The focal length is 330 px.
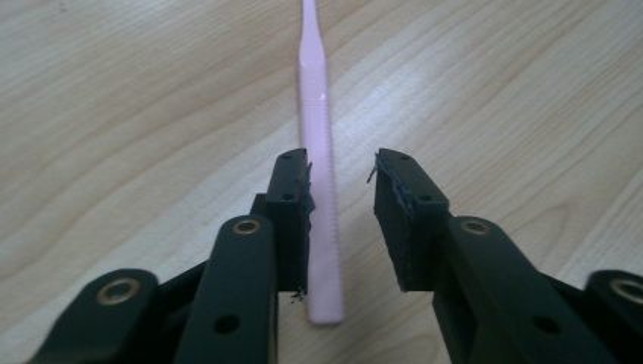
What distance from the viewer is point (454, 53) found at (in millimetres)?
161

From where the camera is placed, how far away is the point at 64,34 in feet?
0.49

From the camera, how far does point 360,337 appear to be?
0.398ft

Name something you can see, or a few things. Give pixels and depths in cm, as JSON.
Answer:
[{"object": "pink plastic toothbrush", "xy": [323, 182], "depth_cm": 13.7}]

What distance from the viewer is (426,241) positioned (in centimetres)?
7.8

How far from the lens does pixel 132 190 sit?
131mm

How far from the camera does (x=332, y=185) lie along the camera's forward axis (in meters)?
0.14

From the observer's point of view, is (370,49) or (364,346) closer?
(364,346)

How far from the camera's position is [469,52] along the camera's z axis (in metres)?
0.16

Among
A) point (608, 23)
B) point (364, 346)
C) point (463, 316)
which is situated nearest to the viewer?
point (463, 316)

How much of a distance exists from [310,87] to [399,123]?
0.04 meters

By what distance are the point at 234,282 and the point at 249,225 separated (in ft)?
0.06

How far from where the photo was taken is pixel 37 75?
0.14 meters

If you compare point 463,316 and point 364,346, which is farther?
point 364,346

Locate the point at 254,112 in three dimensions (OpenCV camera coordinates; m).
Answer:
(-0.030, -0.030, 0.144)

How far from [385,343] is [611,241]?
0.11m

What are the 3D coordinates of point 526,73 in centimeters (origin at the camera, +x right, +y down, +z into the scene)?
(10.1, -5.4, 16.1)

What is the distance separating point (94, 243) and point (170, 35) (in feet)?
0.32
